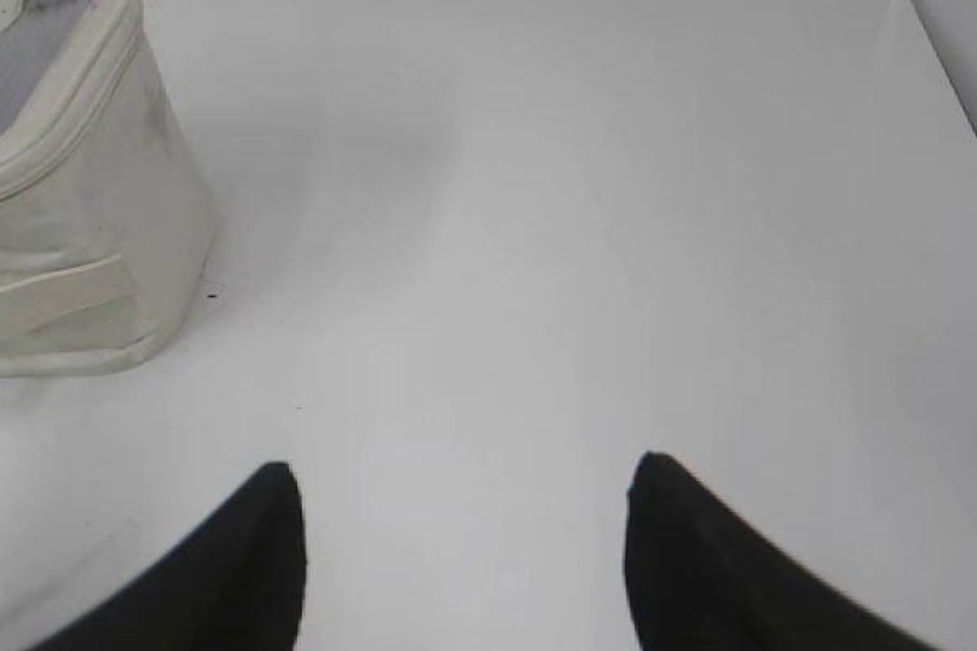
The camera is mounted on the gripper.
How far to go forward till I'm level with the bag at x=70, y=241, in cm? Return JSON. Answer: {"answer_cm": 21.4}
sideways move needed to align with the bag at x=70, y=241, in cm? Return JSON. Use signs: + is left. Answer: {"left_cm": 15.5}
